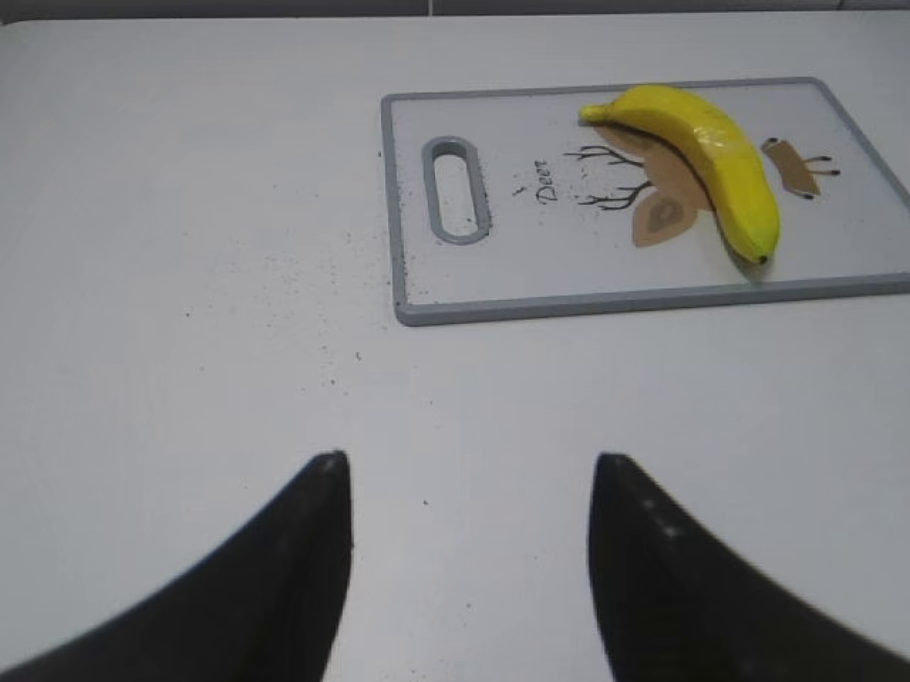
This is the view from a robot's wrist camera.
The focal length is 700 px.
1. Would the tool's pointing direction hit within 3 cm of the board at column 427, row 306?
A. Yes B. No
B. No
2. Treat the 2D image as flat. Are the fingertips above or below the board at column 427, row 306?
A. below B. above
A. below
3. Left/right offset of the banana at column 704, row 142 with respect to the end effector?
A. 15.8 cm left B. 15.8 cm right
B. 15.8 cm right
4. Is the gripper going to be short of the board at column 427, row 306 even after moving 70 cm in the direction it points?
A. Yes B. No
B. No
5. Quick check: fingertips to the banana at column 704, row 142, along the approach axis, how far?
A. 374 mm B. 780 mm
A. 374 mm
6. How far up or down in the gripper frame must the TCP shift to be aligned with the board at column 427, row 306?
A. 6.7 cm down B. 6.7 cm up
A. 6.7 cm down
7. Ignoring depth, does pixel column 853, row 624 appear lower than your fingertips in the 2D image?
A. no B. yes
B. yes
